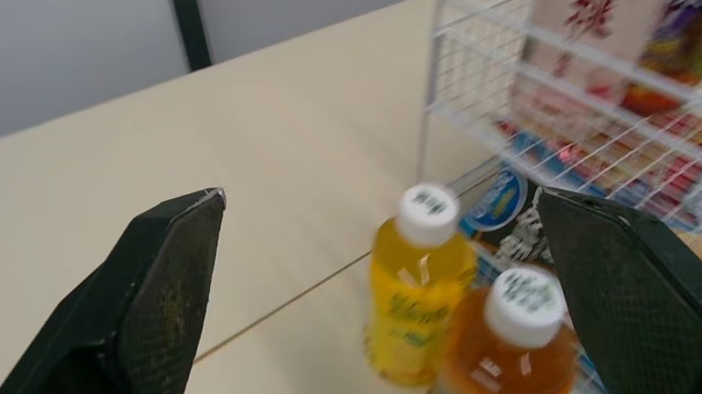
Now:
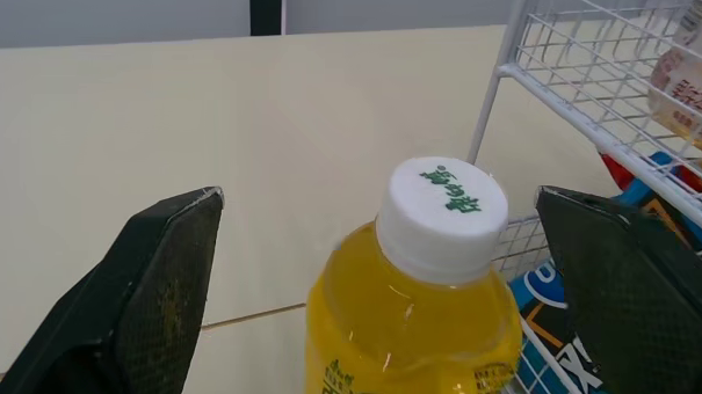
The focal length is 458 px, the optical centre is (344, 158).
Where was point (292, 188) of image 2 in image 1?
[293, 201]
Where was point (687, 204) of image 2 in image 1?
[534, 165]
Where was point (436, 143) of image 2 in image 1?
[381, 134]
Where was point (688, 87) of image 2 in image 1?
[524, 100]
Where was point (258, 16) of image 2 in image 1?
[190, 54]
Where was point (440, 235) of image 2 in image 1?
[431, 225]
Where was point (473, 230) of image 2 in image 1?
[443, 218]
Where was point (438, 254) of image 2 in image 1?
[431, 232]
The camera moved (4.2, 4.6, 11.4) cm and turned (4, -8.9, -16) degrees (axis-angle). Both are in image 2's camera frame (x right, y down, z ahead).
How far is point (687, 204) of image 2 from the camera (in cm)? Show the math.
Same point in image 1: (534, 165)
Lens distortion: small
Without the rotation = (534, 165) rotated by (-4, 8.9, 16) degrees = (610, 266)
Parallax in x = 610 − 687 = -77 px
Pixels from centre = 610 − 344 = 266 px
Depth = (focal length × move right − pixels from centre × move ahead) ÷ parallax = (458 × 4.2 − 266 × 11.4) ÷ (-77) = (1923.6 − 3032.4) ÷ (-77) = -1108.8 ÷ (-77) = 14.4 cm
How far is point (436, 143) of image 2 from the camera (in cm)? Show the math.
Same point in image 1: (381, 134)
Lens distortion: small
Without the rotation = (381, 134) rotated by (-4, 8.9, 16) degrees = (454, 187)
Parallax in y = 187 − 143 = 44 px
Pixels from centre = 187 − 158 = 29 px
Depth = (focal length × move down − pixels from centre × move ahead) ÷ parallax = (458 × 4.6 − 29 × 11.4) ÷ 44 = (2106.8 − 330.6) ÷ 44 = 1776.2 ÷ 44 = 40.4 cm
